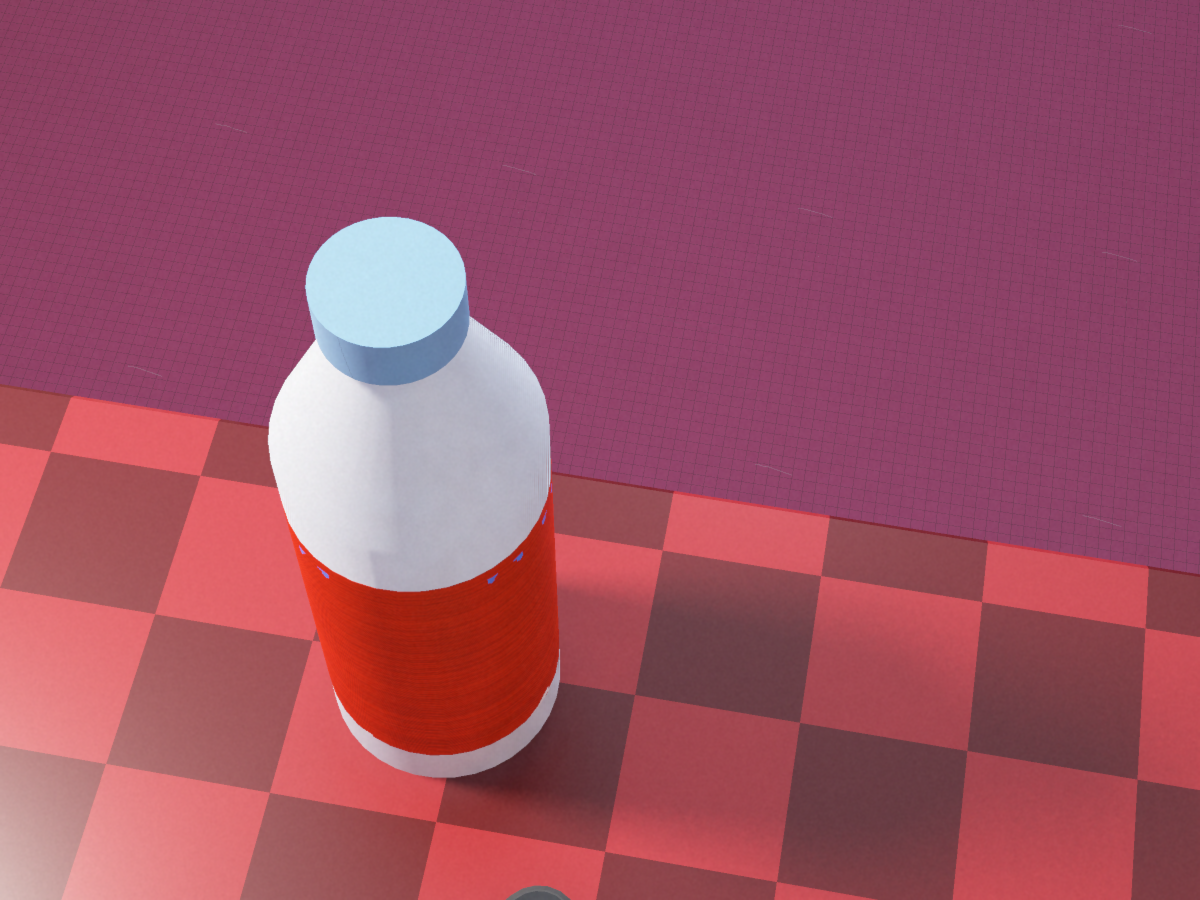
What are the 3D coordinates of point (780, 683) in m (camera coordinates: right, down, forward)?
(0.047, 0.061, 0.532)

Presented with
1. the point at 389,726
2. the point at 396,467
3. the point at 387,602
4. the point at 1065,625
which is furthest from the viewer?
the point at 1065,625

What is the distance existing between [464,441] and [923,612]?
184mm

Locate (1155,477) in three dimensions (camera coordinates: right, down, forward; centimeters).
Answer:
(43.3, 2.1, 159.6)

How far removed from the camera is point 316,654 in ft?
1.761

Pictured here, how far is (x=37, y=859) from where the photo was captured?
0.508 meters

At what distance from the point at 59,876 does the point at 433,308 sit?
20.9 centimetres

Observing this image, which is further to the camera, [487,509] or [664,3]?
[664,3]

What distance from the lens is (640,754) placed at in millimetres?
522

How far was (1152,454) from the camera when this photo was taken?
1.607 meters

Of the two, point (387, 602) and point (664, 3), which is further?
point (664, 3)

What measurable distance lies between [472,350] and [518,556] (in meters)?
0.056

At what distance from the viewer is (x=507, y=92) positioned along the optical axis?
179.7 cm

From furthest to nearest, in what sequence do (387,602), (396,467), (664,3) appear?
1. (664,3)
2. (387,602)
3. (396,467)

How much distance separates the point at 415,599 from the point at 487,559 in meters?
0.018

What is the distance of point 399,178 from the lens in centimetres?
174.8

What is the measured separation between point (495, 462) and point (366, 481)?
26mm

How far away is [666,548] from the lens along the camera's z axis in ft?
1.813

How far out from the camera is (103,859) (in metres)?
0.508

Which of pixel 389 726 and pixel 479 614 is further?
pixel 389 726

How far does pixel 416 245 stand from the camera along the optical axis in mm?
388

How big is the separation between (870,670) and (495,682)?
0.110 meters

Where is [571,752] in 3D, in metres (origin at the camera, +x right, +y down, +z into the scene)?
(-0.007, 0.077, 0.523)
